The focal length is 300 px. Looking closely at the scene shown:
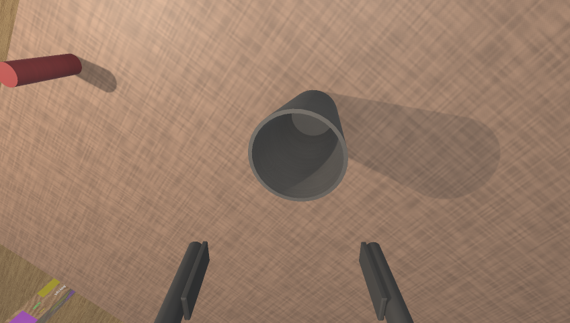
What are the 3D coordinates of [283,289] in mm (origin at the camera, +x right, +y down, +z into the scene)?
(-2, 183, 433)

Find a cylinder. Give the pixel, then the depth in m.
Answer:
(38, 69), 0.296 m

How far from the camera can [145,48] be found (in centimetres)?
32.1

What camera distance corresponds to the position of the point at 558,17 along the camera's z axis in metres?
0.24

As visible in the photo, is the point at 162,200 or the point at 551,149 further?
the point at 162,200

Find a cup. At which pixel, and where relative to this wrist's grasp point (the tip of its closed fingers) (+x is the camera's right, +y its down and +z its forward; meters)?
[300, 149], offset (0.015, -0.050, 0.165)

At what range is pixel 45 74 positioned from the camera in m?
0.30

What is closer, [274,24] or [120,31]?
[274,24]

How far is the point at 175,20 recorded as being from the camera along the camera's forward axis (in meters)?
0.30

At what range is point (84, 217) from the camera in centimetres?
44.8

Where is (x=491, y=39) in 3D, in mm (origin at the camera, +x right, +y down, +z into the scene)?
(177, -105, 260)

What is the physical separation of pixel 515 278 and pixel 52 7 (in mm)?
599

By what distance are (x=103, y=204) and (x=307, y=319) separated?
0.34 meters

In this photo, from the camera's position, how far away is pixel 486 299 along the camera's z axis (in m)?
0.37

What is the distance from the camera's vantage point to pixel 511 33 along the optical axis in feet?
0.84

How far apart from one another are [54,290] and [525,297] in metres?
1.48

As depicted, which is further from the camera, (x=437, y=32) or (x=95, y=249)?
(x=95, y=249)

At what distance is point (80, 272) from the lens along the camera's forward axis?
504 millimetres

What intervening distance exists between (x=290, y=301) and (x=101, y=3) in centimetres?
43.4
